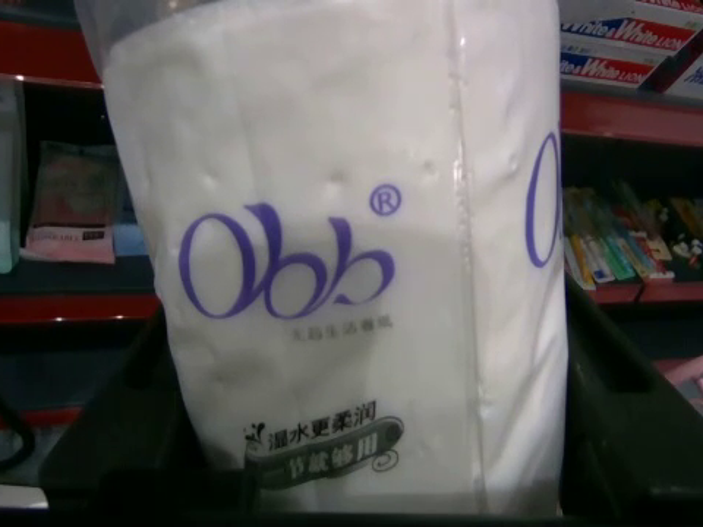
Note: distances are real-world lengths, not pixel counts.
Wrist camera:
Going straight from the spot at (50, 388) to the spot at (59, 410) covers 4.7 centimetres.
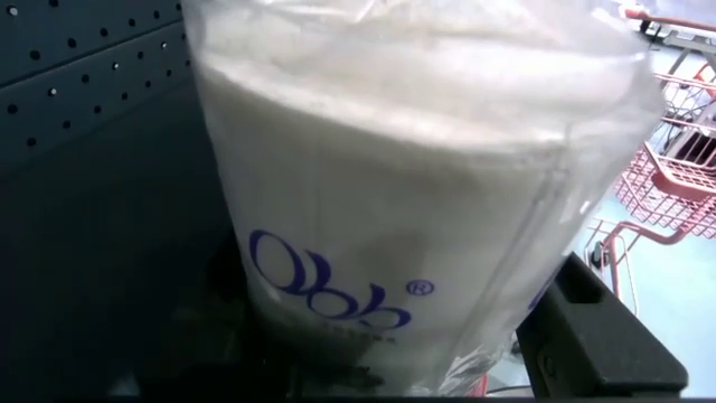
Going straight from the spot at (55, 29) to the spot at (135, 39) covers 5.6 centimetres.
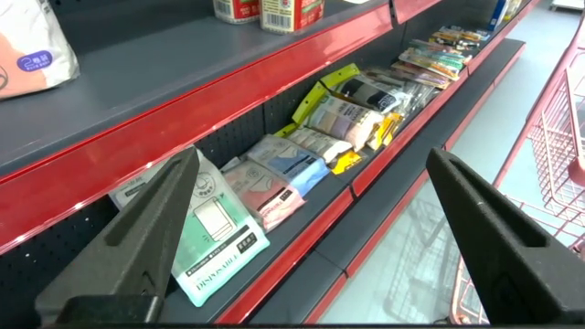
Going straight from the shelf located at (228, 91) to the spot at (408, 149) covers 121.7 centimetres.
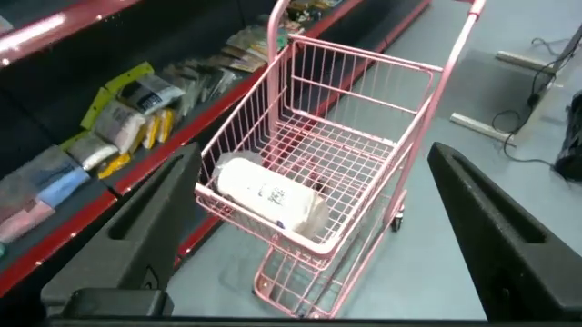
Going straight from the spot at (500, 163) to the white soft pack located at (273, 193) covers 125.9 centimetres.
